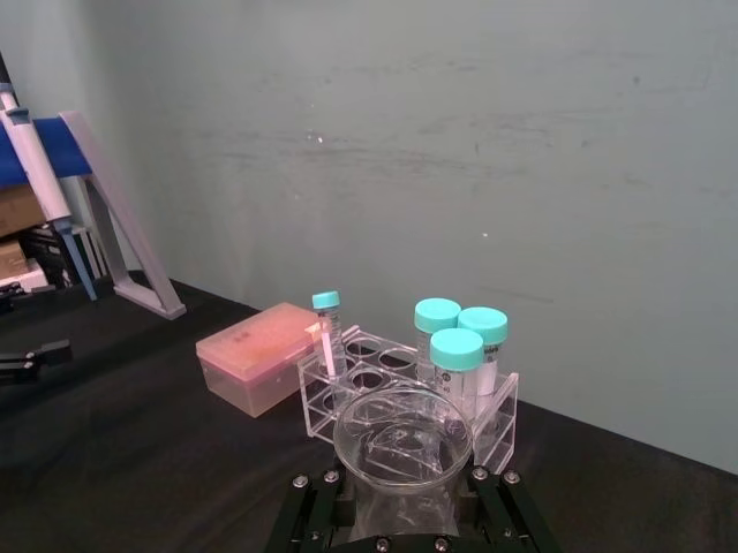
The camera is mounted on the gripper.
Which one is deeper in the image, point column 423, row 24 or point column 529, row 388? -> Point column 529, row 388 is the farther one.
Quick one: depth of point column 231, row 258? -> 114.7 cm from the camera.
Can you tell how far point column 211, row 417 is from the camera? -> Close to 42.7 cm.
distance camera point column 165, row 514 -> It's about 32.9 cm away.
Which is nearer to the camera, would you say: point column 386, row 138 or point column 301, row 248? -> I'd say point column 386, row 138.
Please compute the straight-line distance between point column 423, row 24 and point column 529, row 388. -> Around 57.9 cm, point to point.
